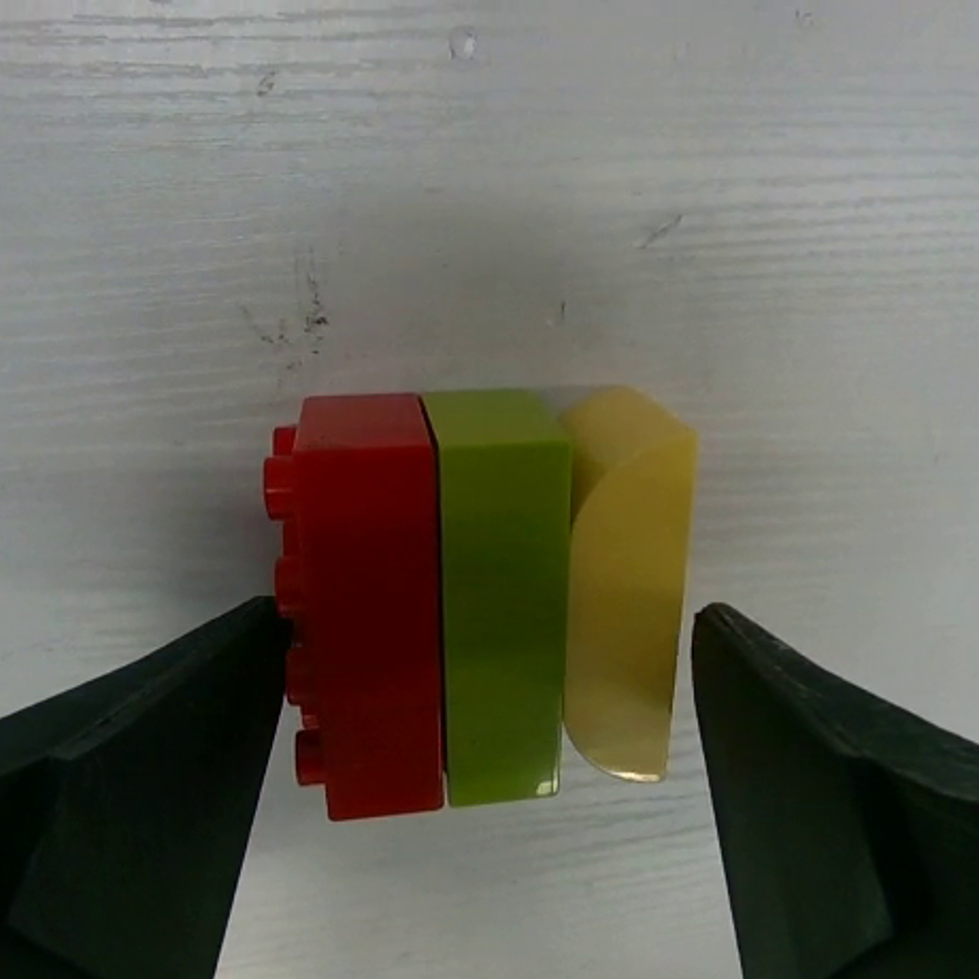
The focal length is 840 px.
After img = np.fliplr(img), which side of the red lego @ (350,477) is the lime green brick @ (503,445) on, left or right? Format: JSON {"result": "left"}
Which way should I push the red lego @ (350,477) to get it closer to the lime green brick @ (503,445): right or left, from the camera's view? Format: JSON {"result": "right"}
